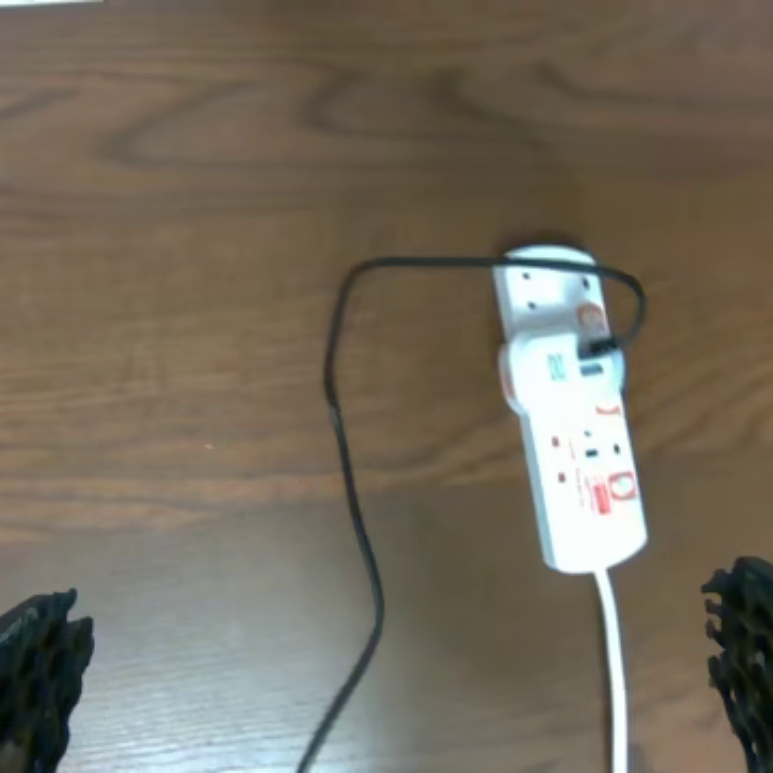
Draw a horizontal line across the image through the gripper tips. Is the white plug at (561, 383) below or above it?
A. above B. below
A
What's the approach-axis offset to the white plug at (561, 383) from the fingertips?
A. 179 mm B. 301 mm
B
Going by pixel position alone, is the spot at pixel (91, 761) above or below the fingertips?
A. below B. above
A
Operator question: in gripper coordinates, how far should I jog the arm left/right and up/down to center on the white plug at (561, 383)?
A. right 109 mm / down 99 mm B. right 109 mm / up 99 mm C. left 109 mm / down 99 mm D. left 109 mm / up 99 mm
A
